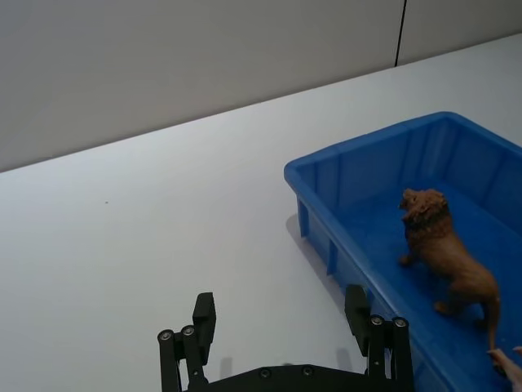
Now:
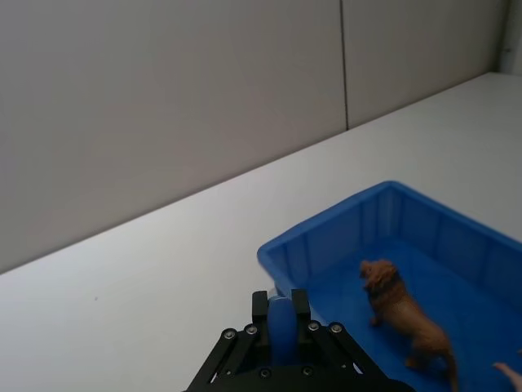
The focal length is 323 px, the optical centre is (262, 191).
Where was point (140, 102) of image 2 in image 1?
out of view
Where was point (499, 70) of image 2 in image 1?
out of view
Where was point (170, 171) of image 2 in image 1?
[195, 84]
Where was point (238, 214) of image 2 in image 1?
[264, 138]
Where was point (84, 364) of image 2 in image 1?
[91, 262]
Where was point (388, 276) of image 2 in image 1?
[436, 208]
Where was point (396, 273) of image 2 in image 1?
[446, 206]
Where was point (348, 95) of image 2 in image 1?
[404, 24]
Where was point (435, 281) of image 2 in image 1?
[479, 229]
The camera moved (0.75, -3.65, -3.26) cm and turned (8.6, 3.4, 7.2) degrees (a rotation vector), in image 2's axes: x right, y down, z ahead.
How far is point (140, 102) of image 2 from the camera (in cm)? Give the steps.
Match in image 1: out of view, so can't triangulate
Estimated depth ≈ 44.1 cm
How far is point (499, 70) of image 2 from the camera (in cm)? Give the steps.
Match in image 1: out of view, so can't triangulate
Estimated depth ≈ 73.8 cm
